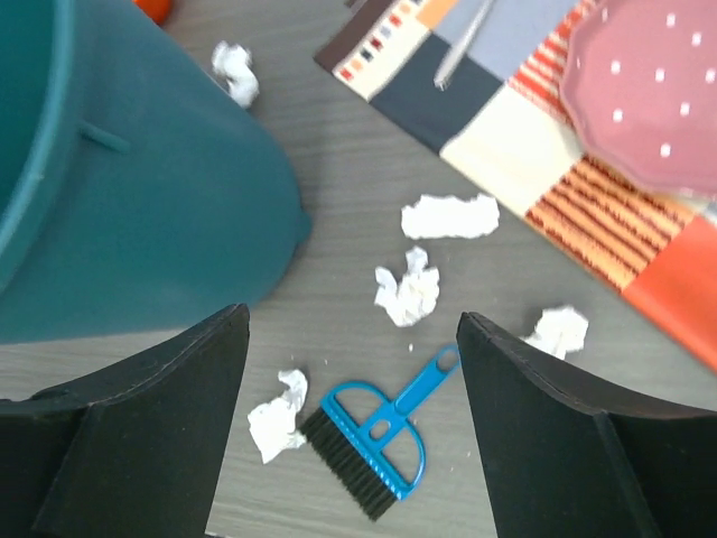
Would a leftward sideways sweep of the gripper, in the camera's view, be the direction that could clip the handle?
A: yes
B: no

B

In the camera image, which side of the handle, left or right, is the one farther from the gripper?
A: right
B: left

A

